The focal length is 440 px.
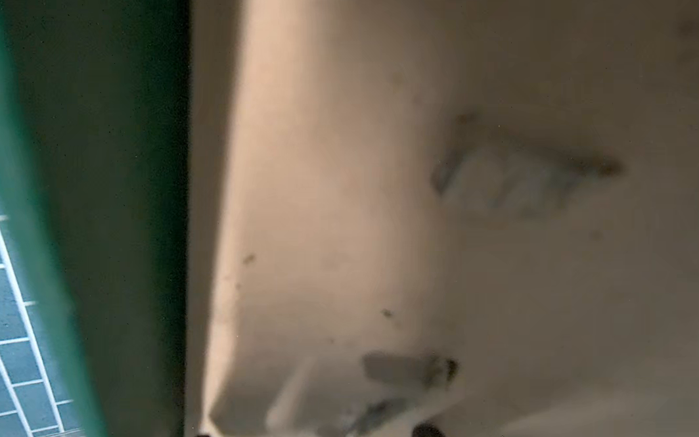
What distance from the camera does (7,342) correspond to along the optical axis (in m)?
0.49

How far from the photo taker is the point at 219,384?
85 millimetres

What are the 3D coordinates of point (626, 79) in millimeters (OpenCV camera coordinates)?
(27, -13, 47)

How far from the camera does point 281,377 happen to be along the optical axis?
81 mm

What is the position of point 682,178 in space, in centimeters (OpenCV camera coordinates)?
(3.5, -0.4, 5.2)

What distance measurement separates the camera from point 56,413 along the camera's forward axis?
2.003ft

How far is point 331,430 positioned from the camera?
0.316 ft

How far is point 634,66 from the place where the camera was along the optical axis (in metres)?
0.05

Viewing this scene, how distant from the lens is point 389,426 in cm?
9.4

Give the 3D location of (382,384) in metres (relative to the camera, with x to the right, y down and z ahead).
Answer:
(0.005, 0.028, 0.082)

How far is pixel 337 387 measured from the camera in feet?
0.27

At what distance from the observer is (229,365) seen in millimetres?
79
